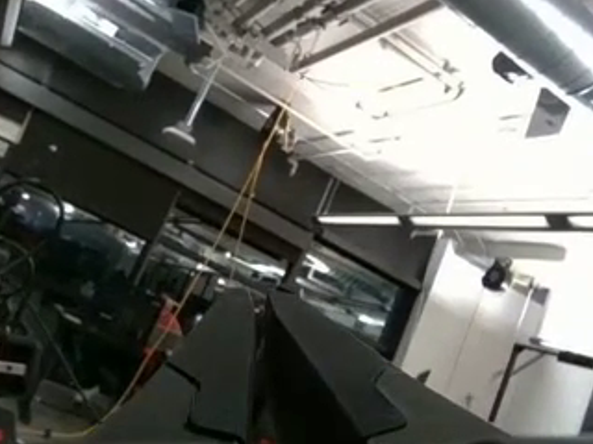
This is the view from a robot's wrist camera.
Is pixel (286, 241) less than 3 metres from the camera? -> nope
please estimate depth for pixel (210, 63)
Roughly is fine. Answer in a sentence. -> Pixel (210, 63) appears at a camera distance of 4.2 metres.
closer to camera: pixel (490, 298) or pixel (304, 97)? Answer in a sentence. -> Of pixel (304, 97) and pixel (490, 298), the one nearer the lens is pixel (304, 97).
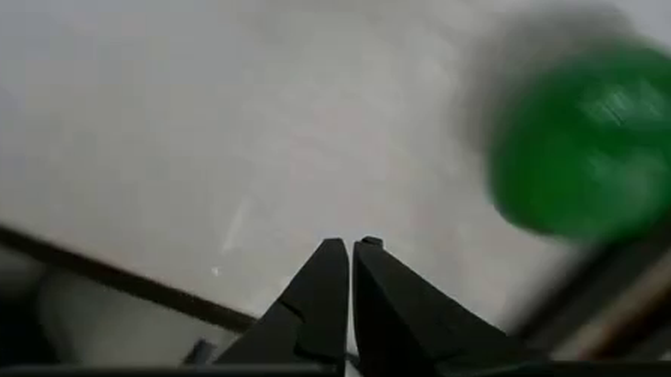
Is pixel (126, 68) less than 0.37 metres from the camera? -> yep
please estimate depth for pixel (364, 75)
Roughly is fine. Answer in a sentence. -> Pixel (364, 75) appears at a camera distance of 0.2 metres.
closer to camera: pixel (59, 274) or pixel (20, 8)? Answer in a sentence. -> Of pixel (20, 8) and pixel (59, 274), the one nearer the lens is pixel (20, 8).
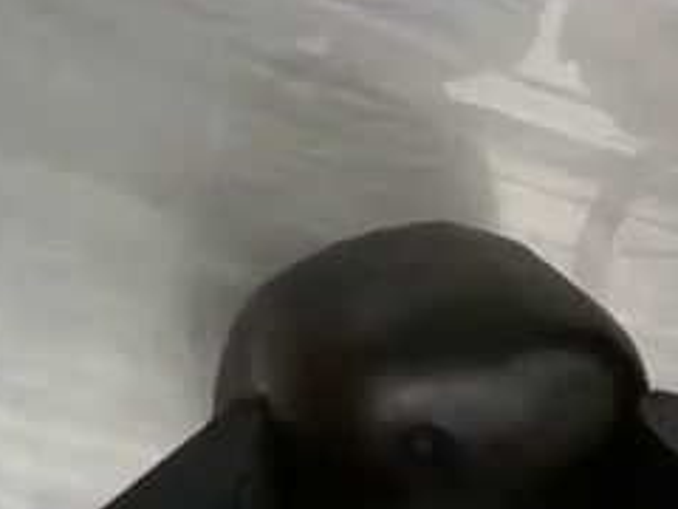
Is pixel (69, 261) less than 0.3 metres from the camera? -> yep
please estimate depth for pixel (125, 1)
Roughly is fine. Answer in a sentence. -> Pixel (125, 1) appears at a camera distance of 0.1 metres.
closer to camera: pixel (363, 315) or pixel (131, 199)? Answer in a sentence. -> Of pixel (131, 199) and pixel (363, 315), the one nearer the lens is pixel (363, 315).
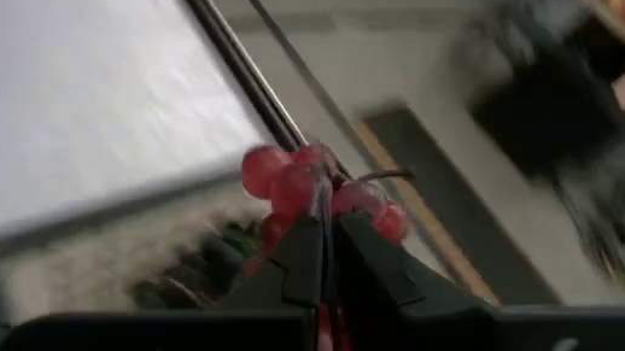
Is pixel (104, 109) less than 0.19 metres from the camera? -> nope
please estimate depth for pixel (453, 118)
Roughly is fine. Answer in a sentence. -> Pixel (453, 118) appears at a camera distance of 2.3 metres.
closer to camera: pixel (203, 83) or pixel (615, 296)? Answer in a sentence. -> Of pixel (615, 296) and pixel (203, 83), the one nearer the lens is pixel (203, 83).
